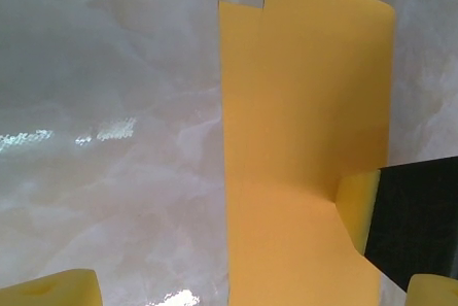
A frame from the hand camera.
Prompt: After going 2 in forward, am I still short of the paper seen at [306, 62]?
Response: Yep.

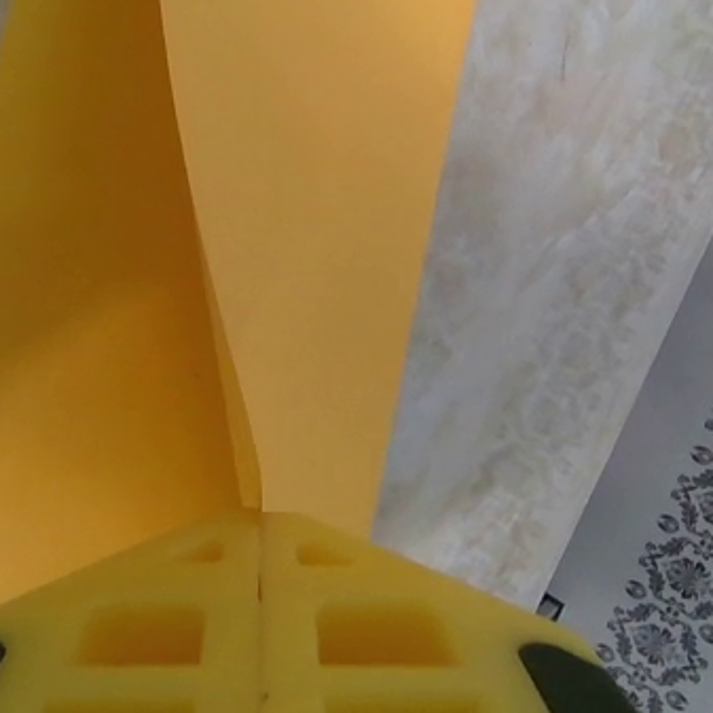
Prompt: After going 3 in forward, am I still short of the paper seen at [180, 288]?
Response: Nope.

